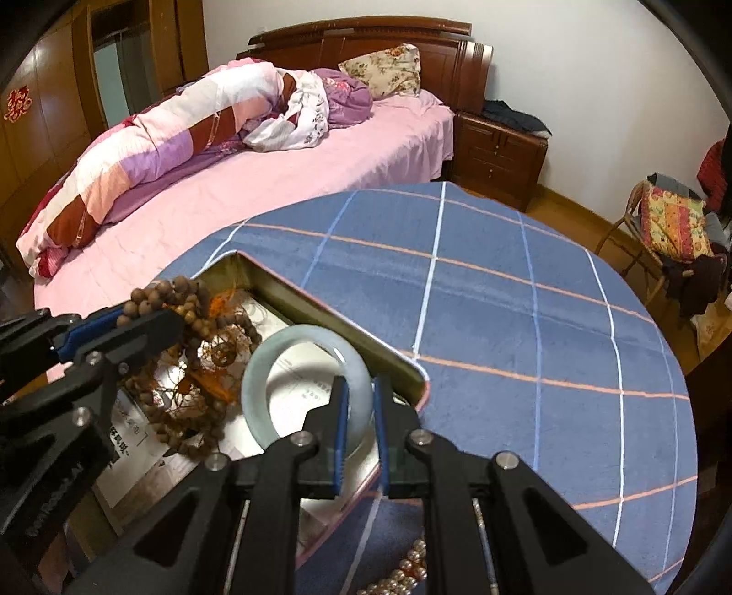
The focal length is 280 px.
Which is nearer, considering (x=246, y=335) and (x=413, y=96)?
(x=246, y=335)

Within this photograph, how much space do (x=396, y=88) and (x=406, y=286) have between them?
1460 mm

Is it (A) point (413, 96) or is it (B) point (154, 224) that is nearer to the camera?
(B) point (154, 224)

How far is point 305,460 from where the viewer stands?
0.236 ft

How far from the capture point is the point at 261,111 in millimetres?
715

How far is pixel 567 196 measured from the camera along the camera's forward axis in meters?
1.404

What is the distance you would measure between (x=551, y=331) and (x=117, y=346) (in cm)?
26.1

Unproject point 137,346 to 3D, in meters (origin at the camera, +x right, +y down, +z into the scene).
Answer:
(-0.084, 0.013, 0.083)

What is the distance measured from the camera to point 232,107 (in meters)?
0.616

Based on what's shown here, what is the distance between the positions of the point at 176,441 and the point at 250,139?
906 millimetres

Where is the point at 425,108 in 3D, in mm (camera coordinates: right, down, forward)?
(349, -1042, 1120)

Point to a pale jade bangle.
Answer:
(270,359)

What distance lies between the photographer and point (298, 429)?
0.472ft

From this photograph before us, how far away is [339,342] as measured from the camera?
125 mm

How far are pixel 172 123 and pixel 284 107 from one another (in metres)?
0.396

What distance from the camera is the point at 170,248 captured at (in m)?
0.463

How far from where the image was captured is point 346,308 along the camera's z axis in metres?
0.195

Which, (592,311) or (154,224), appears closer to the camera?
(592,311)
